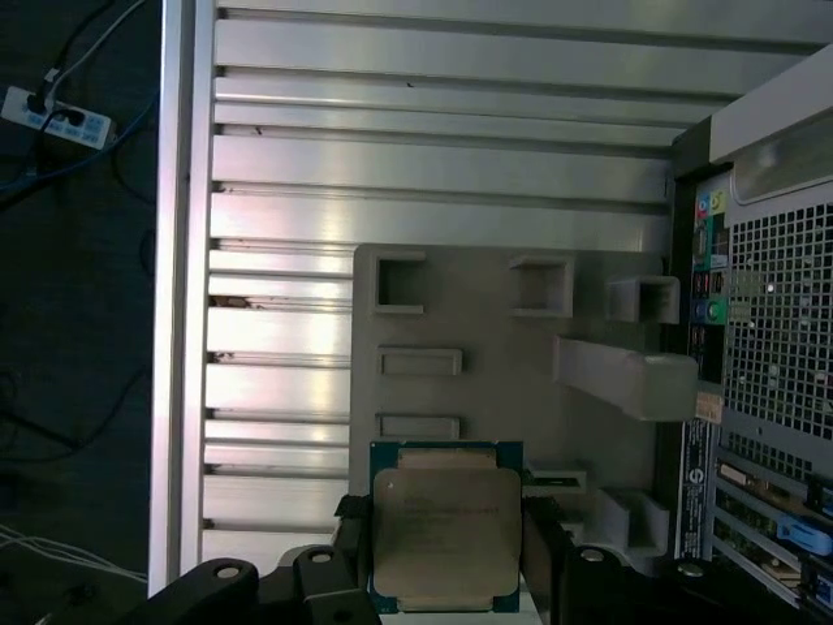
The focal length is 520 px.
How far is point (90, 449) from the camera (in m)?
1.143
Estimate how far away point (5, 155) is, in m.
1.071
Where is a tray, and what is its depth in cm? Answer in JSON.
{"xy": [495, 378], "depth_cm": 35.5}
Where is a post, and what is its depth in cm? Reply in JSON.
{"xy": [625, 378], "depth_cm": 23.1}
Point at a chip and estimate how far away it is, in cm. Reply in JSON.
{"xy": [445, 527], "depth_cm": 14.2}
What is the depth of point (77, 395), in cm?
113.4
